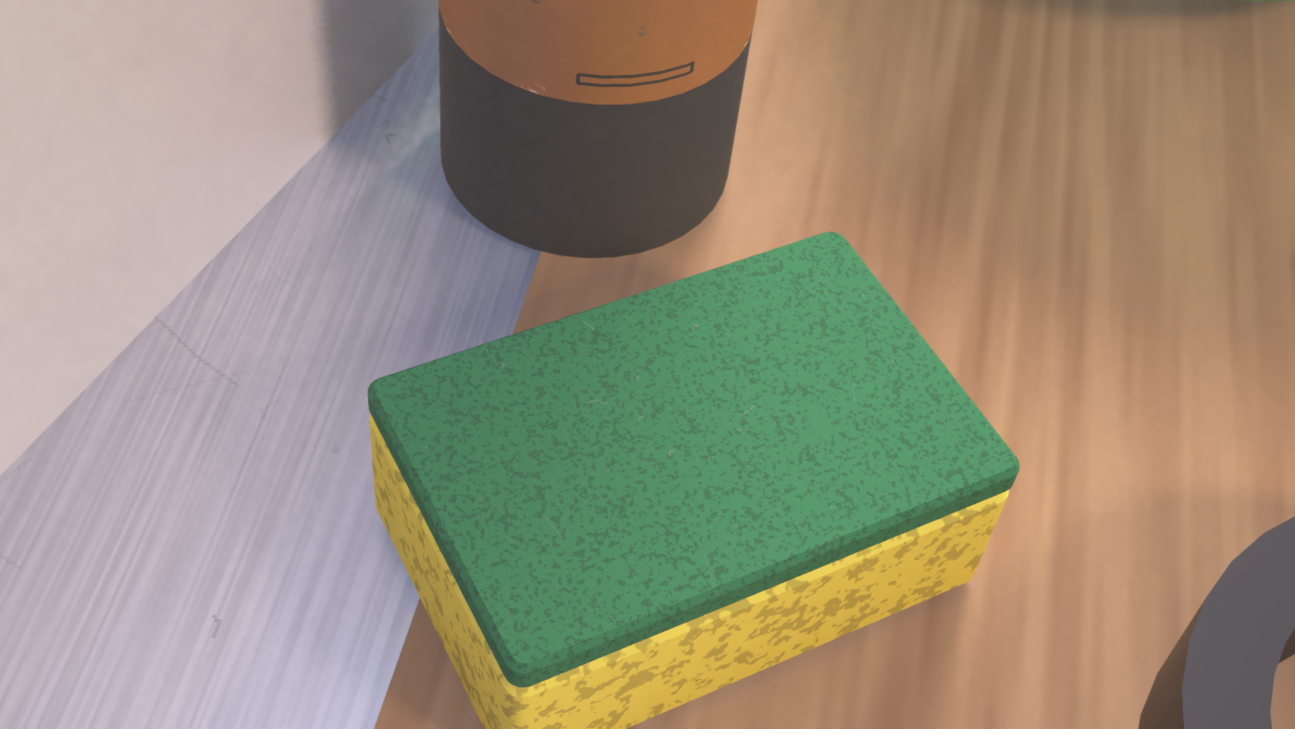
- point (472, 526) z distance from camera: 24.6 centimeters
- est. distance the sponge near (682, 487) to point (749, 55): 14.9 centimeters
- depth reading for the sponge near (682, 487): 25.3 centimeters
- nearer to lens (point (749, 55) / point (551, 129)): point (551, 129)
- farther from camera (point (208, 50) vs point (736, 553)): point (208, 50)
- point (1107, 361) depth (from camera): 32.3 centimeters
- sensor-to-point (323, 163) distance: 34.2 centimeters
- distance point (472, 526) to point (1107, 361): 14.0 centimeters
